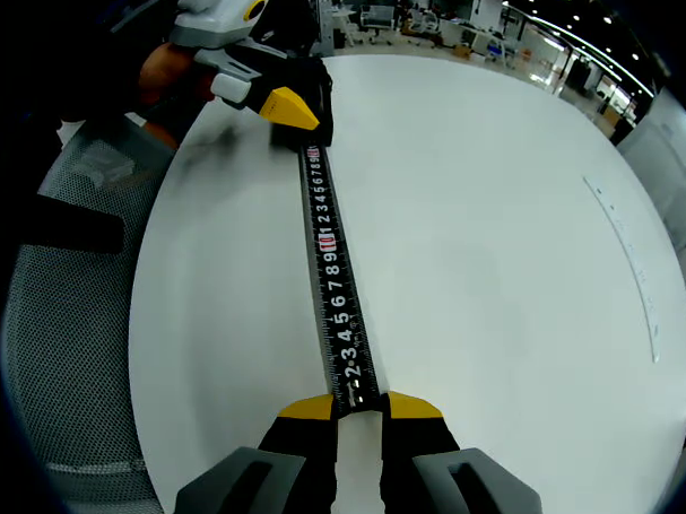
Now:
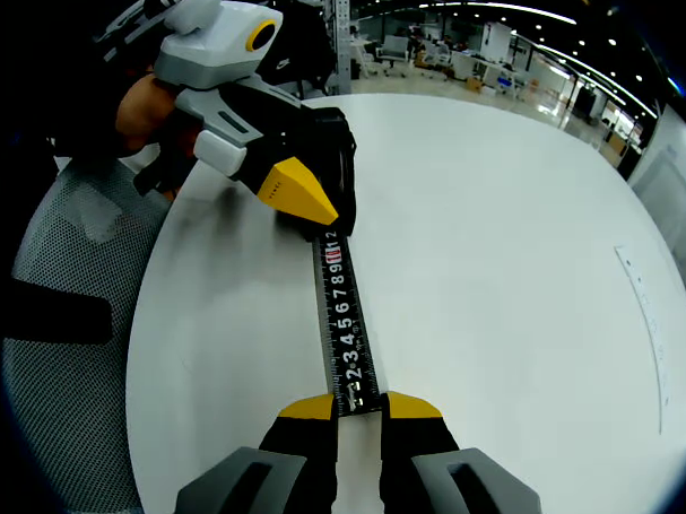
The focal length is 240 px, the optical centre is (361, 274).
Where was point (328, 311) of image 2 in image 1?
[309, 189]
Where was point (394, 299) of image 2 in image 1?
[364, 186]
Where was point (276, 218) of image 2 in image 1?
[270, 140]
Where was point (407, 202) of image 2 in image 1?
[376, 126]
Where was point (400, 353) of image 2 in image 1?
[369, 222]
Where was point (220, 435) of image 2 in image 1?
[213, 311]
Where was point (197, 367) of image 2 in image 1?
[198, 258]
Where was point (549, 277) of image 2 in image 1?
[507, 181]
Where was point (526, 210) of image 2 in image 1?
[485, 134]
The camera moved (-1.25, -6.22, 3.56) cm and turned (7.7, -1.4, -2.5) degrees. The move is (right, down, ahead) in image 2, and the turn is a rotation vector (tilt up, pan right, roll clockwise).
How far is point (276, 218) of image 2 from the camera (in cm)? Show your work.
Same point in image 1: (270, 140)
Lens distortion: too large to triangulate
Depth ≈ 19.5 cm
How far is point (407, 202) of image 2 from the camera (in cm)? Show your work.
Same point in image 1: (376, 126)
Lens distortion: too large to triangulate
Depth ≈ 20.1 cm
